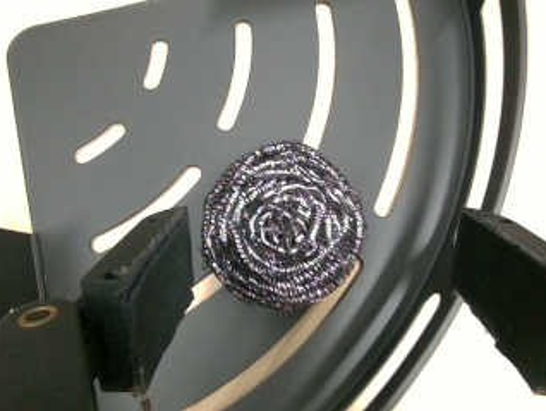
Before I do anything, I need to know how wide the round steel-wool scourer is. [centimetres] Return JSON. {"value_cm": 5.7}
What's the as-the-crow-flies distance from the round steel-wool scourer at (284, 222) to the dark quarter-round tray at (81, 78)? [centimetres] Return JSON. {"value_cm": 12.9}
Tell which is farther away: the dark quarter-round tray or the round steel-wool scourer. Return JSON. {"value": "dark quarter-round tray"}
